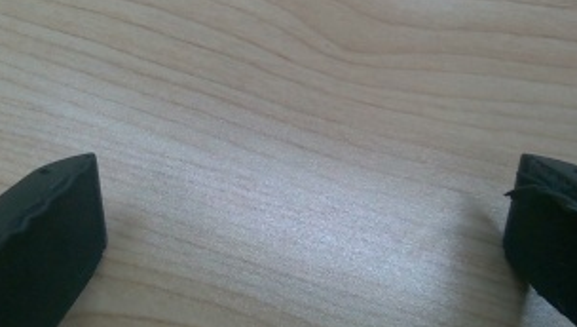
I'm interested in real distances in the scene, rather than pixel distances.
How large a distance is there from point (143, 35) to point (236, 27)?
0.094ft

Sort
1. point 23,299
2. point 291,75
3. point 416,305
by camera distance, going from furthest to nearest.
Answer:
point 291,75 → point 416,305 → point 23,299

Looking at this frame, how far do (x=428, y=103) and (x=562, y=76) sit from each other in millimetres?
42

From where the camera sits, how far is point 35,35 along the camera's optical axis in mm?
120

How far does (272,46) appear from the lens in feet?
0.40

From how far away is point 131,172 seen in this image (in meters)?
0.10

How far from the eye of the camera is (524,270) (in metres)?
0.10

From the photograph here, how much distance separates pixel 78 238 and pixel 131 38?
0.233 ft

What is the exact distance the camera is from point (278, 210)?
0.10 m

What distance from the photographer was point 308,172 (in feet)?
0.35

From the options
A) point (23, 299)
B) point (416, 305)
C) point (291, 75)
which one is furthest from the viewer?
point (291, 75)

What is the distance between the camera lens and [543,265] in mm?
79

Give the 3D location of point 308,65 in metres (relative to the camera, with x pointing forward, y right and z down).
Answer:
(0.121, 0.006, -0.029)

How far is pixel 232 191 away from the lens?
0.10 metres

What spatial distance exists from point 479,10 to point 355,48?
43mm

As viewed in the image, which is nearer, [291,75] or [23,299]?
[23,299]

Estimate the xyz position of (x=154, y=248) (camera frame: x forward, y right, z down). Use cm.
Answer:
(9.8, -3.2, 2.0)

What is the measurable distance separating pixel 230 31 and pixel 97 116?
0.153 feet

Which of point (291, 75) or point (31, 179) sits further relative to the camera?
point (291, 75)

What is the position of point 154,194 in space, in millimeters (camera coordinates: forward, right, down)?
(103, -34, 8)

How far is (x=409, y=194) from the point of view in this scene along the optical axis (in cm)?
10.7

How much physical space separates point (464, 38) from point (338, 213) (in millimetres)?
69

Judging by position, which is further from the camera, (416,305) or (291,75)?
(291,75)
